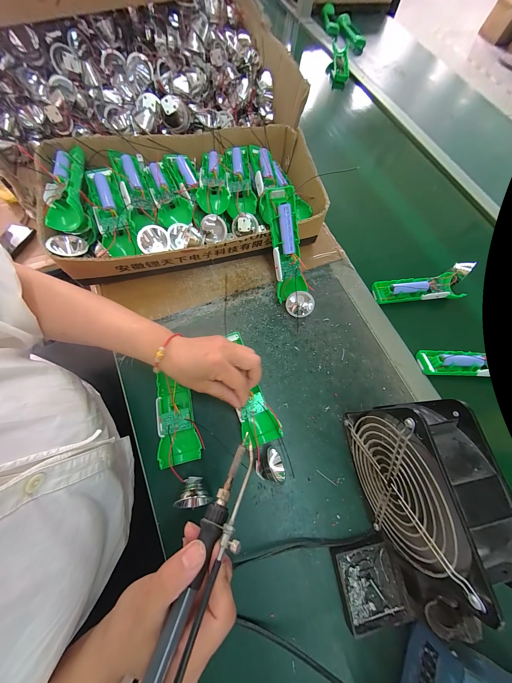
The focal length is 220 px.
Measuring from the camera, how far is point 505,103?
1273 mm

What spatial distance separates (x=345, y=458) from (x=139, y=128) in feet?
1.94

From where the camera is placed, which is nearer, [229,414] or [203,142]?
[229,414]

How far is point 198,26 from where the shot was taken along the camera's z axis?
0.35 meters

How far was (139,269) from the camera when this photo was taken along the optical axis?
0.34 m

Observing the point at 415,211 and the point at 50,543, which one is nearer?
the point at 50,543

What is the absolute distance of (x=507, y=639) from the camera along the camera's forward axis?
23.3 centimetres

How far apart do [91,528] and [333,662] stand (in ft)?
0.90

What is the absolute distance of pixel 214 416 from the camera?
0.32m

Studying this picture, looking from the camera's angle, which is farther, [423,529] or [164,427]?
[164,427]

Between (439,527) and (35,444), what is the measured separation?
0.33 meters

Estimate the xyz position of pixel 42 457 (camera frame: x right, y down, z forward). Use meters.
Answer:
(-0.164, 0.089, 0.171)

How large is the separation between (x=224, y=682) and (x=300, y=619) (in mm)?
144

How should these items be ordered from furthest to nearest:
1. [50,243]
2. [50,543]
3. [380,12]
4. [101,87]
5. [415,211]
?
[380,12] → [415,211] → [101,87] → [50,243] → [50,543]

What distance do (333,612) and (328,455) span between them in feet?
0.51

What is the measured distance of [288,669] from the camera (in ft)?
0.87

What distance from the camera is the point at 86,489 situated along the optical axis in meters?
0.20

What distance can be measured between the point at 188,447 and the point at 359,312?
33.7cm

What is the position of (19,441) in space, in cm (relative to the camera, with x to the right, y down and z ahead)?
(-17.7, 7.5, 16.7)

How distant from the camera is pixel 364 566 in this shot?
0.842 feet

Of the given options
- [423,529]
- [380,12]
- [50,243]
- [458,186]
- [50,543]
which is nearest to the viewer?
[50,543]

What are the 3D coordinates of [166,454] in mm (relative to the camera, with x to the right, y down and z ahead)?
(-111, 141, 277)

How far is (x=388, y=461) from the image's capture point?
228 millimetres
